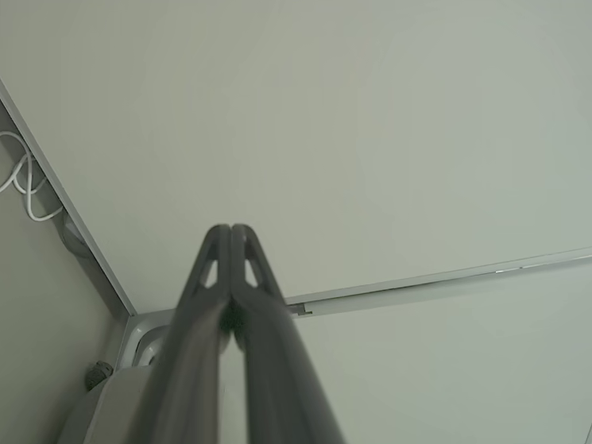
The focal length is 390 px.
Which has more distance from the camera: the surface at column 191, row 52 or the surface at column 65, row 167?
The surface at column 65, row 167.
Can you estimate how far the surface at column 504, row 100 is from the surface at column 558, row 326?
629 millimeters.
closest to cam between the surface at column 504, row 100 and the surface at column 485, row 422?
The surface at column 504, row 100.
